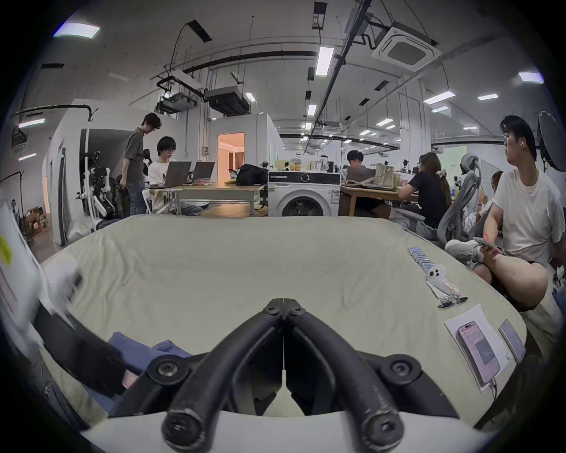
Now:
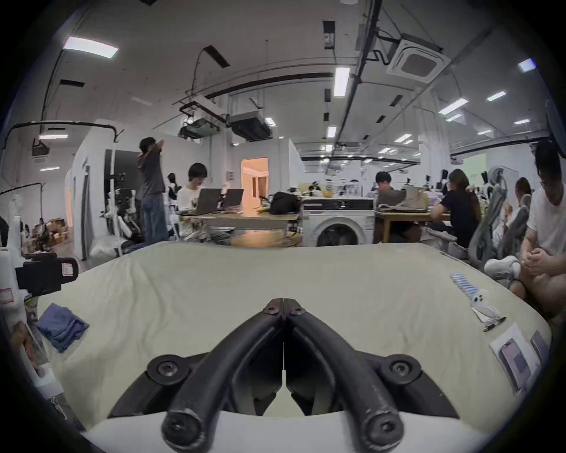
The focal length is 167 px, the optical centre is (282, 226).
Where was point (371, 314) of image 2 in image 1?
[311, 274]
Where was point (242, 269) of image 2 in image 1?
[201, 235]
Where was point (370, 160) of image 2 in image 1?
[349, 141]
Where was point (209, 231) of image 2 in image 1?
[179, 204]
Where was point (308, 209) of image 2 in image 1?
[273, 181]
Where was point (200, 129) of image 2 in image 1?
[176, 104]
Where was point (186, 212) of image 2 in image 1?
[156, 185]
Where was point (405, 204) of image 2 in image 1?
[373, 181]
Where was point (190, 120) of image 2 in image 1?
[167, 95]
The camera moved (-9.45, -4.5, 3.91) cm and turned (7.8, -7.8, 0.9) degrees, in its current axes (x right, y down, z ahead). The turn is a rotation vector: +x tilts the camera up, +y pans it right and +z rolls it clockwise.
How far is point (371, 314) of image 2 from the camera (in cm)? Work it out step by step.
Match in image 1: (311, 274)
Lens distortion: too large to triangulate
Depth ≈ 36.2 cm
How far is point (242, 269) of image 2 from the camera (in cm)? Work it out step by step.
Match in image 1: (201, 235)
Lens distortion: too large to triangulate
Depth ≈ 69.3 cm
